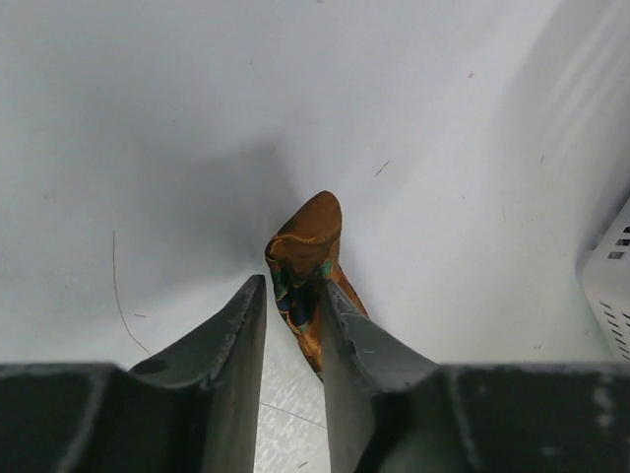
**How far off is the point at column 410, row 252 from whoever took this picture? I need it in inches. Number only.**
7.9

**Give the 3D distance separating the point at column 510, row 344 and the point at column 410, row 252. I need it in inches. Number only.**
4.3

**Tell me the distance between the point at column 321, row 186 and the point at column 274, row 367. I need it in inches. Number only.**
3.0

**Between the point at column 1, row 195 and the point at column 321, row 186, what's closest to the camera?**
point at column 1, row 195

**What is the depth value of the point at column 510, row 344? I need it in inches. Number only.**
10.2

